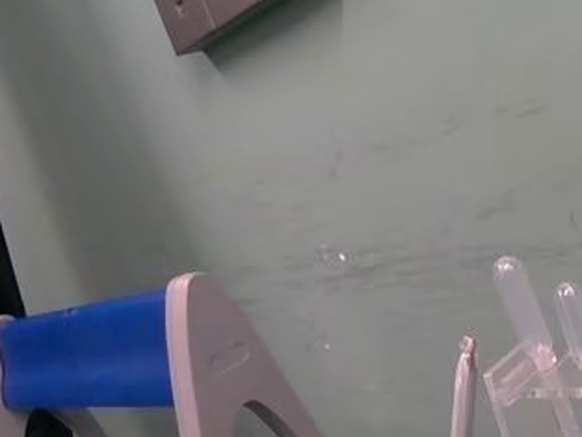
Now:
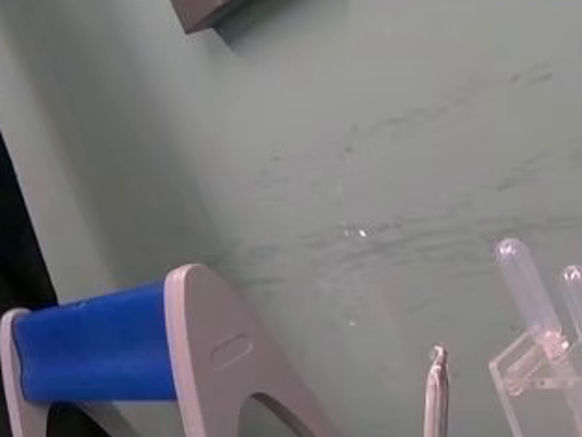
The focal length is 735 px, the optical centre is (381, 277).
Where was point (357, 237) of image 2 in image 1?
[337, 260]
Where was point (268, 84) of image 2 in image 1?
[256, 107]
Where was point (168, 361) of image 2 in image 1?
[166, 366]
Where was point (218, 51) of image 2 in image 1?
[208, 73]
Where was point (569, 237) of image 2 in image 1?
[548, 264]
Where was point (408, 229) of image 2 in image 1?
[388, 254]
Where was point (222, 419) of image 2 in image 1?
[217, 424]
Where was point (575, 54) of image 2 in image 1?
[558, 92]
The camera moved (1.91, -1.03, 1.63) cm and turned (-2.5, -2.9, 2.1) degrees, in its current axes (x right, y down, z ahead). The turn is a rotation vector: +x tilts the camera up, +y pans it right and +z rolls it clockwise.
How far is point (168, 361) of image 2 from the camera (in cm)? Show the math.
Match in image 1: (166, 366)
Lens distortion: small
With the camera's turn undone = (166, 366) rotated by (2.5, 2.9, -2.1) degrees = (209, 340)
Shift in x = 209 - 168 = 41 px
Pixels from centre = 209 - 381 = -172 px
Depth = (focal length * move right - pixels from centre * move ahead) / shift = (735 * 1.91 - (-172) * 1.63) / 41 = (1403.85 - (-280.36)) / 41 = 1684.21 / 41 = 41.1 cm
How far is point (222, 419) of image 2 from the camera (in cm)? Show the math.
Match in image 1: (217, 424)
Lens distortion: small
With the camera's turn undone = (217, 424) rotated by (2.5, 2.9, -2.1) degrees = (262, 395)
Shift in x = 262 - 222 = 40 px
Pixels from centre = 262 - 381 = -119 px
Depth = (focal length * move right - pixels from centre * move ahead) / shift = (735 * 1.91 - (-119) * 1.63) / 40 = (1403.85 - (-193.97)) / 40 = 1597.82 / 40 = 39.9 cm
